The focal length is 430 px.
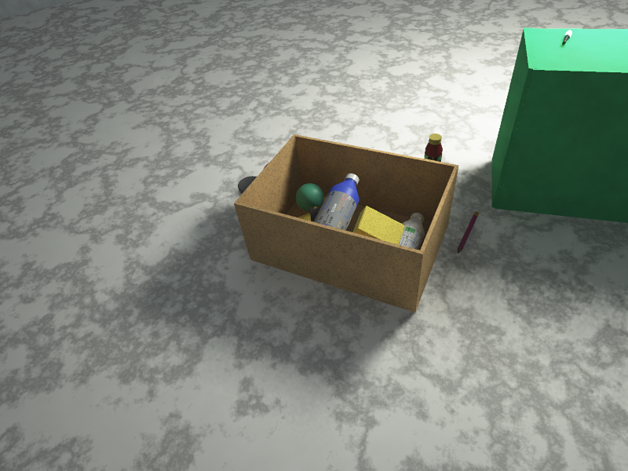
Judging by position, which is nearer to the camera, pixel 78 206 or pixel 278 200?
pixel 278 200

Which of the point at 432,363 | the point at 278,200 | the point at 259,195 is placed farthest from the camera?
the point at 278,200

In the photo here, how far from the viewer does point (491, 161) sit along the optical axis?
45.08 inches

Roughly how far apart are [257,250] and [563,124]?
0.662m

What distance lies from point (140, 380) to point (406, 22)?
1.760 metres

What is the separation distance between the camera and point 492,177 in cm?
108.6

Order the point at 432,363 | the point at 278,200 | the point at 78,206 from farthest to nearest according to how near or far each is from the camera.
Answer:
1. the point at 78,206
2. the point at 278,200
3. the point at 432,363

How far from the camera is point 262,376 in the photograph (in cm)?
77.8

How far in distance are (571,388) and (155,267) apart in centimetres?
85.2

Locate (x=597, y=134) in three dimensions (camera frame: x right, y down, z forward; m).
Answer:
(0.547, -0.194, 0.834)

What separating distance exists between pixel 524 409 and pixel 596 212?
508mm

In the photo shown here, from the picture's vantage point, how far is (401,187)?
3.196ft

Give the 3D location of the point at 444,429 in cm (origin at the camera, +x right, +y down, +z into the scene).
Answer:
(20.7, 30.7, 68.6)

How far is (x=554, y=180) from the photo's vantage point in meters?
0.928

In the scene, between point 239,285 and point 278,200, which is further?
point 278,200

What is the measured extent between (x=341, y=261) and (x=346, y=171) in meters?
0.270

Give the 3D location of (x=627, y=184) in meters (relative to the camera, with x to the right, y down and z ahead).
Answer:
(0.645, -0.104, 0.890)

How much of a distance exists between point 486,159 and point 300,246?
0.613m

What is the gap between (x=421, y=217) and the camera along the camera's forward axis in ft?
3.157

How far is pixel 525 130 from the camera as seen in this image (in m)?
0.868

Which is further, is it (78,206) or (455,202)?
(78,206)

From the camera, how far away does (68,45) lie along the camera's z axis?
6.741 ft

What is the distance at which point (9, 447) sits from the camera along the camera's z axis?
72.9 cm
